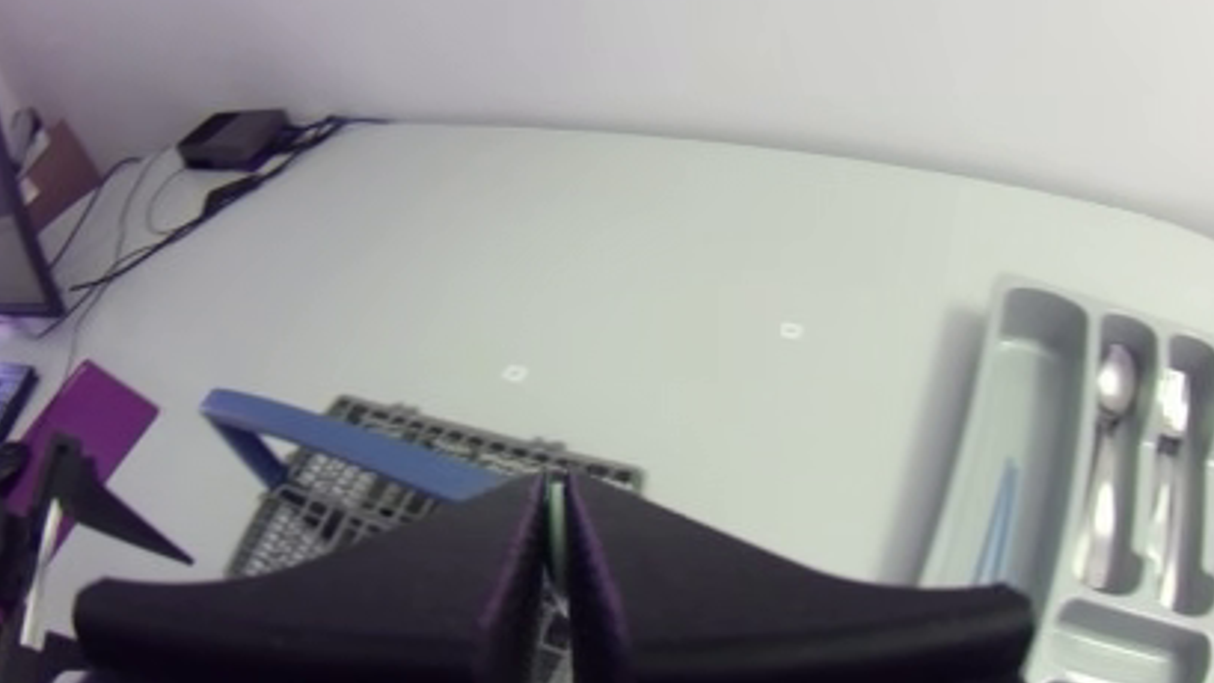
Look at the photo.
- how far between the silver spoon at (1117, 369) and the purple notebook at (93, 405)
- about 105.4 cm
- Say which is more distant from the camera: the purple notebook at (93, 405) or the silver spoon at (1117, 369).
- the purple notebook
